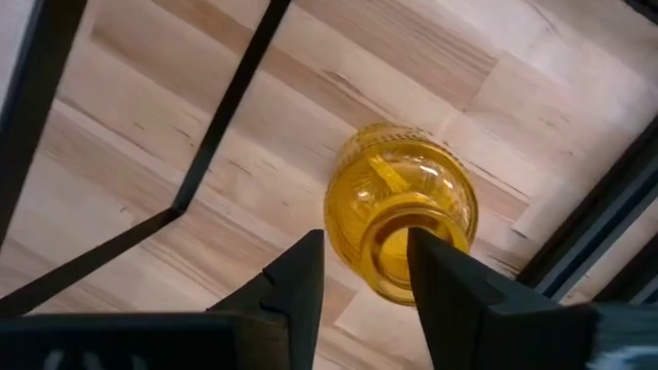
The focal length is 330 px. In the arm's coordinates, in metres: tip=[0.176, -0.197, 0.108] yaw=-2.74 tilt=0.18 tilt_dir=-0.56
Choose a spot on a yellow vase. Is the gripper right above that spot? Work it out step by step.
Yellow vase: pixel (401, 188)
Going straight down, the gripper lands at: (368, 240)
Error right in the image ≈ 0.012 m
Error up in the image ≈ 0.015 m
Image right, in the arm's axes = (cos(yaw), sin(yaw)) = (cos(-2.74), sin(-2.74)) = (-0.920, -0.391)
Image up, in the arm's axes = (-sin(yaw), cos(yaw)) = (0.391, -0.920)
Move = error right × image right + error up × image up = 0.012 × (-0.920, -0.391) + 0.015 × (0.391, -0.920) = (-0.005, -0.018) m
Goal = tip + move = (0.176, -0.197) + (-0.005, -0.018) = (0.171, -0.215) m
Distance to move = √((-0.005)² + (-0.018)²) = 0.019 m
Lined up (within 0.02 m)? 0.019 < 0.02, so yes
